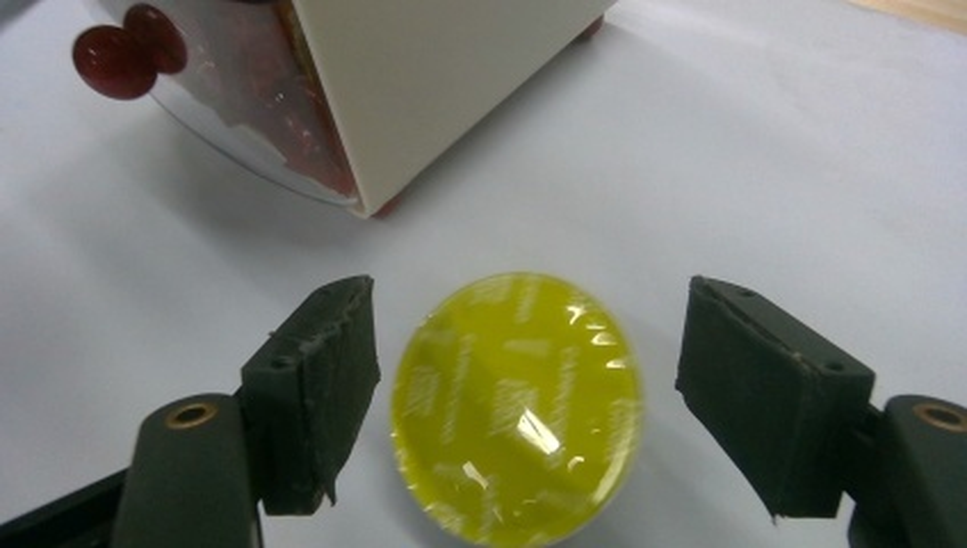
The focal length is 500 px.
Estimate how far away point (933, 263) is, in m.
0.152
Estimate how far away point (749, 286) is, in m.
0.149
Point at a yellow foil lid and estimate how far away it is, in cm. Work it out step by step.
Pixel: (518, 393)
Opposite edges: (393, 409), (639, 409)
Span in the image = 639 - 393 = 246 px
Actual span: about 5.0 cm
Depth = focal length * actual span / span in the image = 500 * 5.0 / 246 = 10.2 cm
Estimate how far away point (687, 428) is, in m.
0.128
